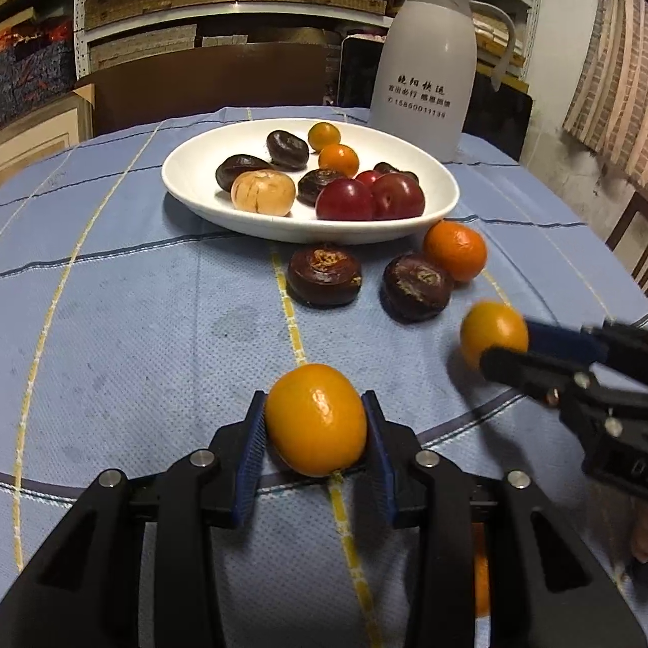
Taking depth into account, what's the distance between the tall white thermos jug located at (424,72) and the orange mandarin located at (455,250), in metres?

0.289 metres

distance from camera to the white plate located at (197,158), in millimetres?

252 millimetres

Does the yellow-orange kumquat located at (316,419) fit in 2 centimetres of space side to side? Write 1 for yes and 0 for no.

0

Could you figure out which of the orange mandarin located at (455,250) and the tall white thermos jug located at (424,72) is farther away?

The tall white thermos jug

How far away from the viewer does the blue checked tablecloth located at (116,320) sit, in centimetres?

15.3 centimetres

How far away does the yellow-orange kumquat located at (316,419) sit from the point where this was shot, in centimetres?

9.6 centimetres

